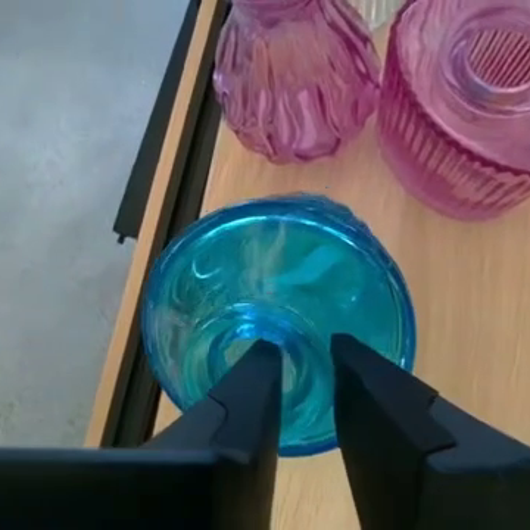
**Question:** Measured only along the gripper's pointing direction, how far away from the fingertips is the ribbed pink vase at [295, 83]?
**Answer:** 6.4 cm.

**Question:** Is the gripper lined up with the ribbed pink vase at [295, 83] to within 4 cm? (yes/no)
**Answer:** No.

